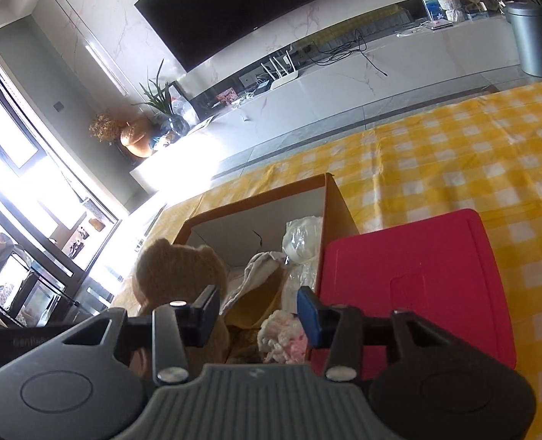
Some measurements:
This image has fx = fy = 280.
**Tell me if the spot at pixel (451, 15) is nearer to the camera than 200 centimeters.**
Yes

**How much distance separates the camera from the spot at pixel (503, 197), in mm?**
264 millimeters

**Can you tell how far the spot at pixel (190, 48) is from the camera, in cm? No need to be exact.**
164 centimeters

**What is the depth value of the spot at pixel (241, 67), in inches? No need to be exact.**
71 inches

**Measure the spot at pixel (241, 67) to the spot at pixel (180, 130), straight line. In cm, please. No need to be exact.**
67 centimeters

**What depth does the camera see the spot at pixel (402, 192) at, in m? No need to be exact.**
0.37 meters

